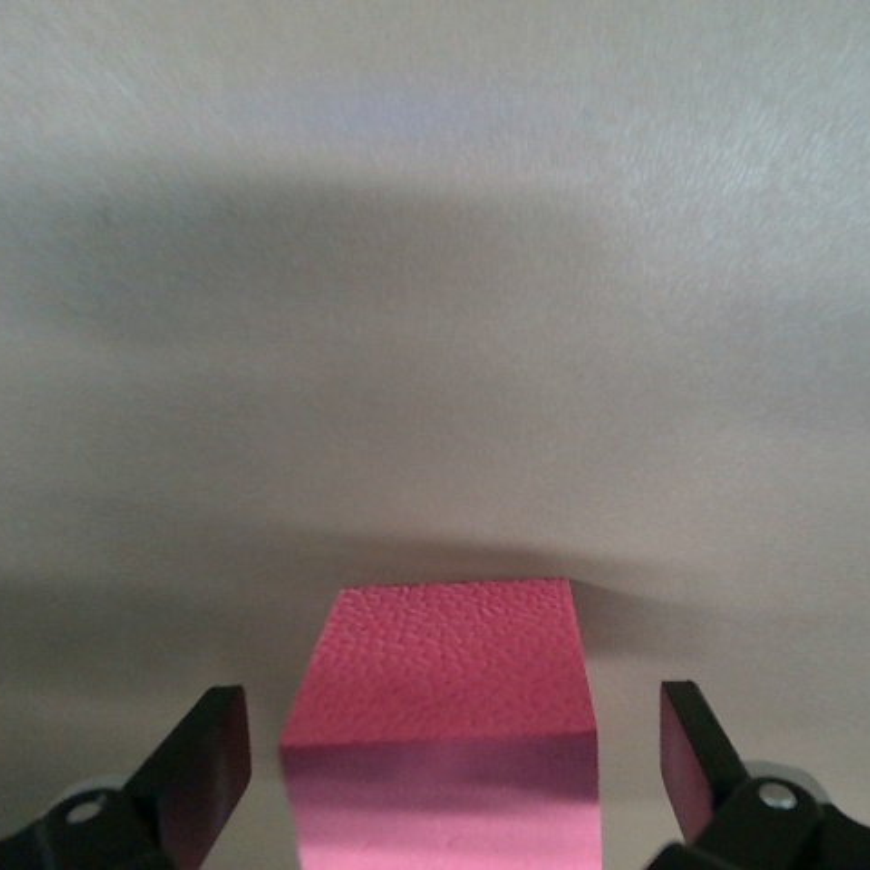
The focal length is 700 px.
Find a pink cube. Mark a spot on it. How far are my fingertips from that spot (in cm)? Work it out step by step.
Where the fingertips would meet: pixel (456, 693), depth ≈ 16.4 cm
Pink cube: pixel (439, 751), depth ≈ 13.1 cm
Ahead = object depth − fingertip depth = 13.1 − 16.4 = -3.3 cm
Right of the fingertips ≈ -0.1 cm
Down from the fingertips ≈ -0.1 cm
Distance = √(ahead² + right² + down²) = √((-3.3)² + (-0.1)² + (-0.1)²) = 3.3 cm
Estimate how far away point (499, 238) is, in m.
0.156
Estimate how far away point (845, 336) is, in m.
0.162
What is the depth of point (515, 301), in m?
0.160
